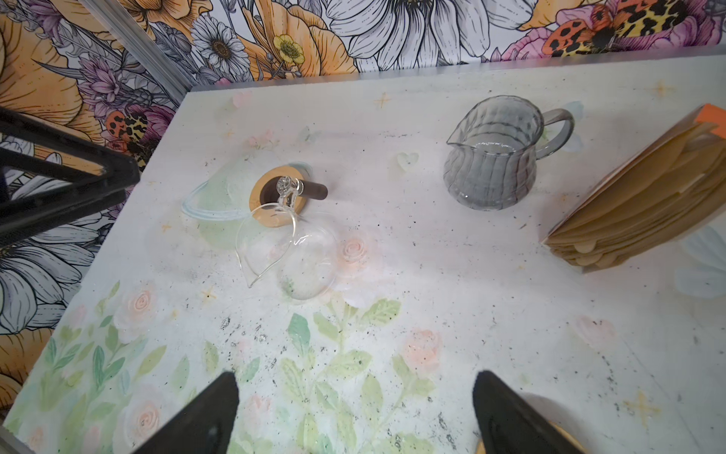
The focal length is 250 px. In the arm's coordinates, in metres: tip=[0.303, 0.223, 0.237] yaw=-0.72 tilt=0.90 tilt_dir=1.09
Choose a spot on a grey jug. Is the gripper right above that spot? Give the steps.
Grey jug: at (490, 157)
Spot straight below the gripper: (407, 364)
Error right in the picture ≈ 0.109 m
Error up in the picture ≈ 0.188 m
Picture right, in the arm's axes = (cos(yaw), sin(yaw)) = (cos(-0.72), sin(-0.72)) = (0.752, -0.659)
Picture up, in the arm's axes = (-sin(yaw), cos(yaw)) = (0.659, 0.752)
Move = error right · picture right + error up · picture up = 0.109 · (0.752, -0.659) + 0.188 · (0.659, 0.752) = (0.206, 0.070) m
Goal = tip + move = (0.303, 0.223) + (0.206, 0.070) = (0.509, 0.293) m
Length of the move = √(0.206² + 0.070²) = 0.218 m
Lined up (within 0.02 m)? 0.218 ≥ 0.02, so no
